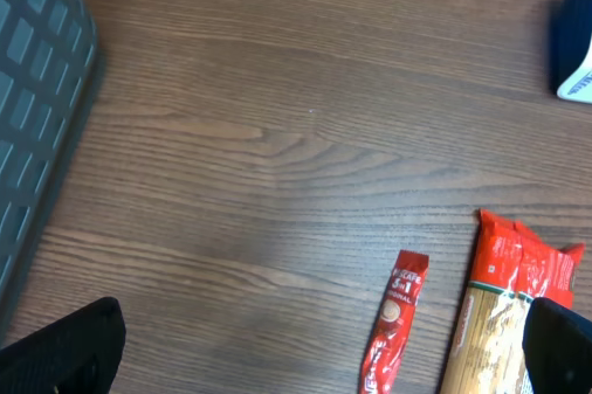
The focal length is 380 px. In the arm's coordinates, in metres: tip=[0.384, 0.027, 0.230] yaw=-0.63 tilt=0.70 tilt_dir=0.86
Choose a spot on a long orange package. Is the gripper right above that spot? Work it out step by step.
Long orange package: at (380, 366)
Spot straight below the gripper: (298, 291)
Gap right in the picture ≈ 0.067 m
Gap up in the picture ≈ -0.059 m
Picture right, in the arm's axes = (cos(yaw), sin(yaw)) = (cos(-0.63), sin(-0.63)) = (0.808, -0.589)
Picture up, in the arm's axes = (-sin(yaw), cos(yaw)) = (0.589, 0.808)
Move = gap right × picture right + gap up × picture up = 0.067 × (0.808, -0.589) + (-0.059) × (0.589, 0.808) = (0.019, -0.087) m
Target = tip + move = (0.384, 0.027) + (0.019, -0.087) = (0.403, -0.060) m
Distance to move = √(0.019² + (-0.087)²) = 0.089 m
Lined up (within 0.02 m)? 0.089 ≥ 0.02, so no
